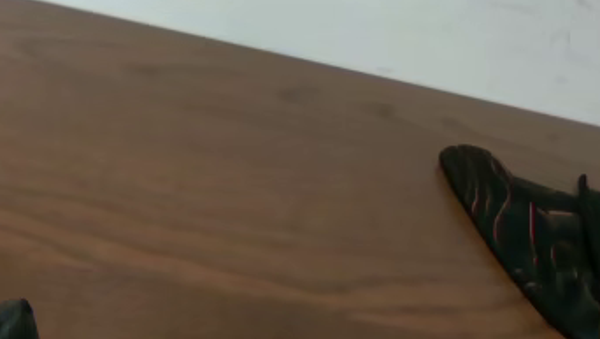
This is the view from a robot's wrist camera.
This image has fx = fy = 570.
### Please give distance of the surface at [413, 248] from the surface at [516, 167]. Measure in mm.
Roughly 182 mm in a straight line.

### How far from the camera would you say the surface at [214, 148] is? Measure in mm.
About 444 mm from the camera.

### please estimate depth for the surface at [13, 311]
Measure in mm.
Somewhere near 92 mm.

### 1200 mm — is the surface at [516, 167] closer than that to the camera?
yes

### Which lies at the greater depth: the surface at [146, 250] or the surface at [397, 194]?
The surface at [397, 194], I'd say.

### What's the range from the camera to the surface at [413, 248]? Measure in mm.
The camera is 396 mm from the surface at [413, 248].

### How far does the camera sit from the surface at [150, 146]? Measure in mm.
Close to 425 mm.

